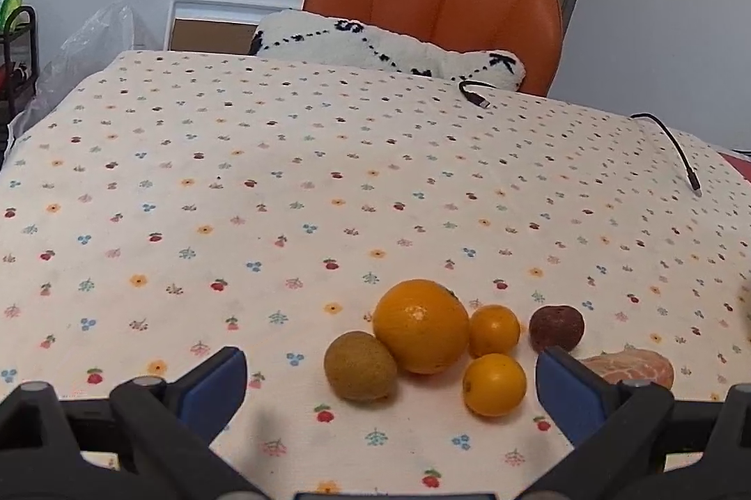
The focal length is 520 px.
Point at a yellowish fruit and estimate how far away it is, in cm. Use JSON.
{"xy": [420, 320], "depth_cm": 19.0}
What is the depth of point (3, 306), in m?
0.18
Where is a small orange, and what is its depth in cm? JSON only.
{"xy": [494, 326], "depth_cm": 21.4}
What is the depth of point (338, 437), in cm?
17.5
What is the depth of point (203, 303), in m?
0.21
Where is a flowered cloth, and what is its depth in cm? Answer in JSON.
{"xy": [196, 204], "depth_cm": 26.7}
